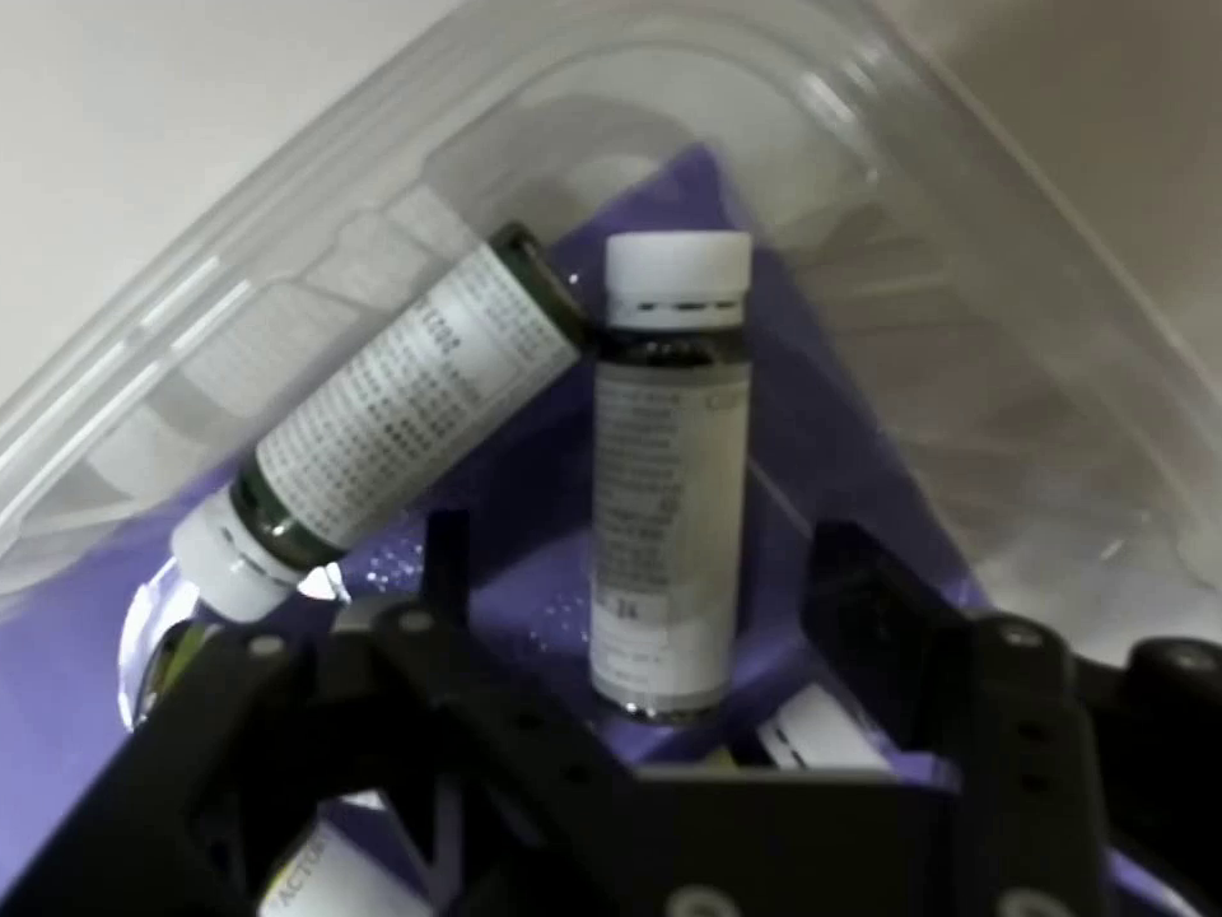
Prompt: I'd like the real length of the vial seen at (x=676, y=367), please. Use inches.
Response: It's about 3.2 in long.

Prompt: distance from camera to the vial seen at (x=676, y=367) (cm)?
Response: That's 14.5 cm.

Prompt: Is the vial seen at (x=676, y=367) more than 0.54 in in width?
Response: yes

